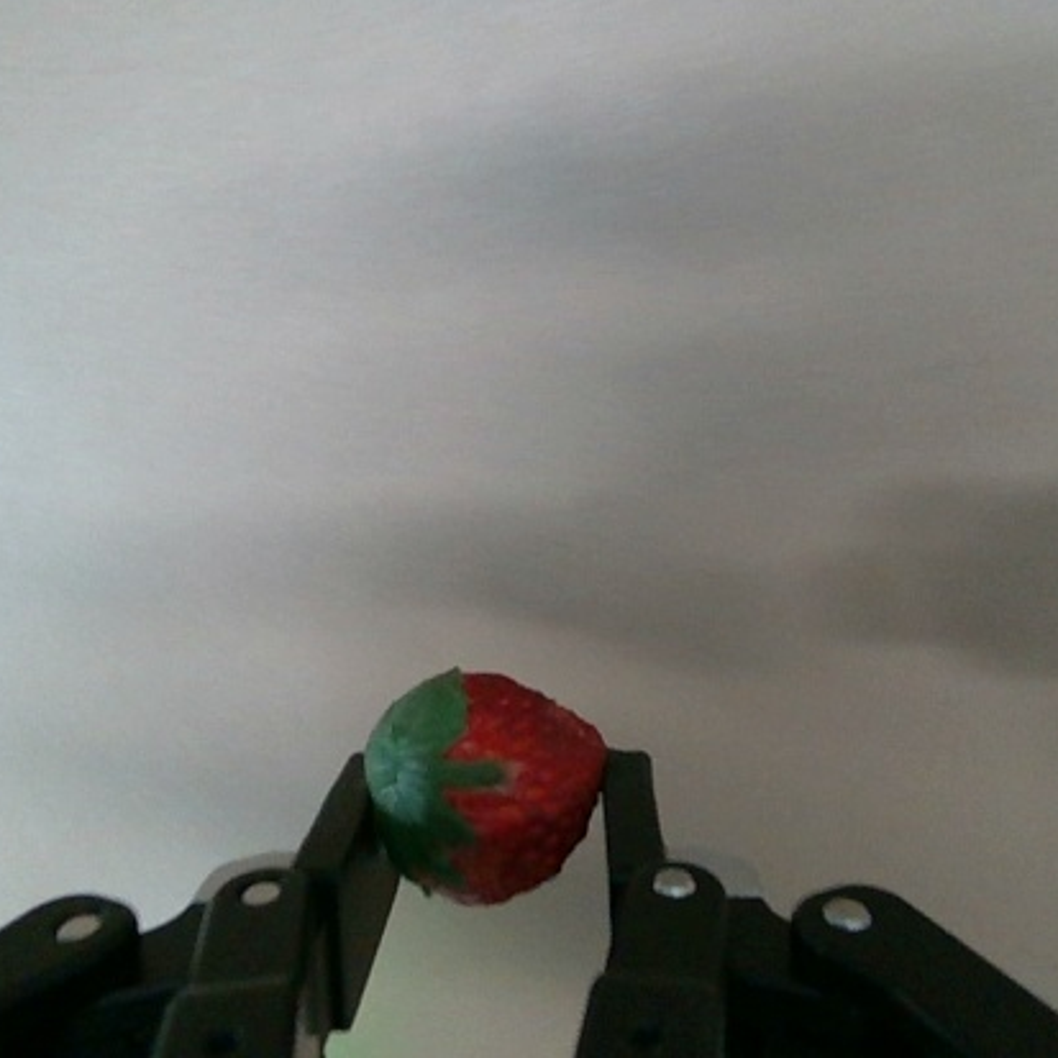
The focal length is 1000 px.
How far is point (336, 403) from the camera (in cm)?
26.4
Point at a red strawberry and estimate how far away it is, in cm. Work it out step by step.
Pixel: (485, 782)
Endpoints: (369, 738), (582, 838)
Size in the image = sqrt((582 - 369)^2 + (838 - 738)^2) = 235 px
True size: about 3.3 cm
Depth = focal length * true size / size in the image = 1000 * 3.3 / 235 = 14.0 cm
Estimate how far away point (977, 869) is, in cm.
22.5
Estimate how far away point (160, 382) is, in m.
0.30
